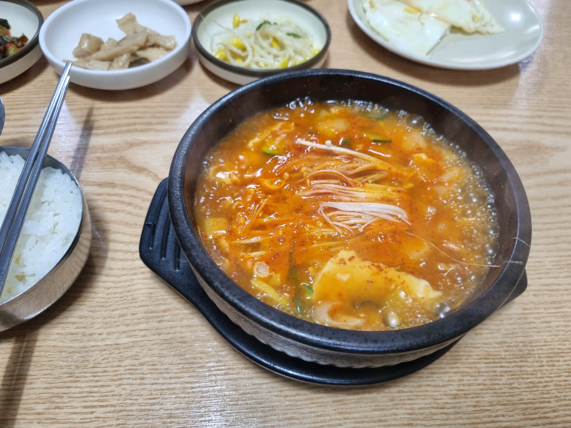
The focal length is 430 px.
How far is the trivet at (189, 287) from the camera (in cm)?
26.4
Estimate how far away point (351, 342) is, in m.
0.205
